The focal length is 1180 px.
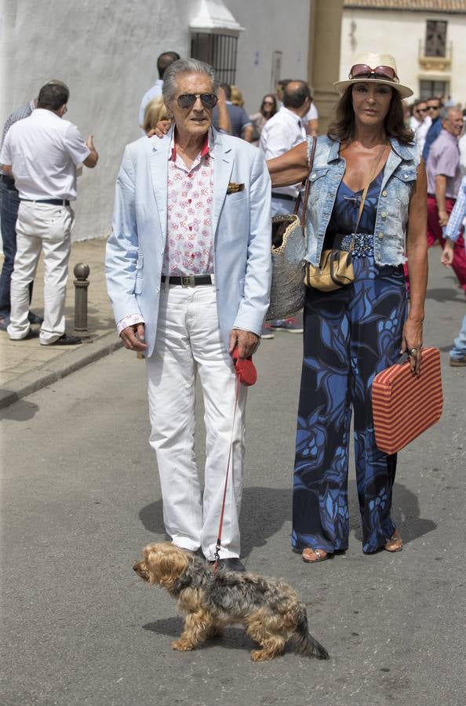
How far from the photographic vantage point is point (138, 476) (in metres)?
6.71

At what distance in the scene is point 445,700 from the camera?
13.5 feet

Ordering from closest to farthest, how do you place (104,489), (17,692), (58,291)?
1. (17,692)
2. (104,489)
3. (58,291)

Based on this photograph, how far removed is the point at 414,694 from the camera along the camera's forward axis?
4.16 meters

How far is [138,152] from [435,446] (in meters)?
3.38

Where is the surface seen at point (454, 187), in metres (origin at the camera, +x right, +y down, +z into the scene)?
(2.51, -1.88, 13.38)

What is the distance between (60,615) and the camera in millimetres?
4805

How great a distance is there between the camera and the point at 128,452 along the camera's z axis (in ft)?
23.6

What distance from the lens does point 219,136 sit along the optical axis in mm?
4934

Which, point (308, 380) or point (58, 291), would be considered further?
point (58, 291)

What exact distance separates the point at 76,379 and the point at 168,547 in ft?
15.6

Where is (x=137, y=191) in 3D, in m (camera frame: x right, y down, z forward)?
(-0.40, -0.67, 4.89)

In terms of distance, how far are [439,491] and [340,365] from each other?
1527 mm

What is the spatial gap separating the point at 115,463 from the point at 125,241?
2276mm

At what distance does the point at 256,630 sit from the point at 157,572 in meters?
0.42

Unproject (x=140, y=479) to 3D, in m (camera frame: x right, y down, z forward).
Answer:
(-0.52, 0.71, 6.65)

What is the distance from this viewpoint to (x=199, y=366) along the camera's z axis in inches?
201

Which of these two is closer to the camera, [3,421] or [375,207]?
[375,207]

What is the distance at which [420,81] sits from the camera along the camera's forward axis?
71250 mm

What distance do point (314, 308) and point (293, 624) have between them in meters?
1.58

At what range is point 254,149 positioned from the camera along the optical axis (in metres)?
4.95

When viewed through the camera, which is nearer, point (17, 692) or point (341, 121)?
point (17, 692)

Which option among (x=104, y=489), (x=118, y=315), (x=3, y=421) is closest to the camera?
(x=118, y=315)
